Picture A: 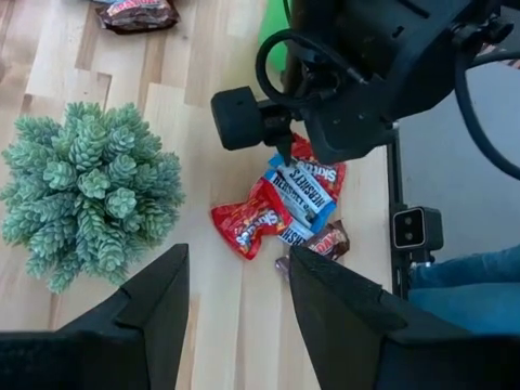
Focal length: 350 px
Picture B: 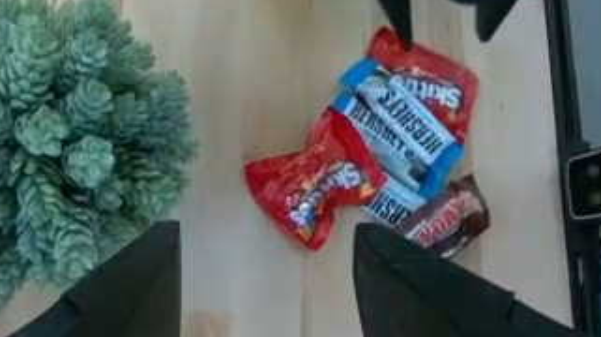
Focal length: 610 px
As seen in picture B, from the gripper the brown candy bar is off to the right.
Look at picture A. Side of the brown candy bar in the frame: left.
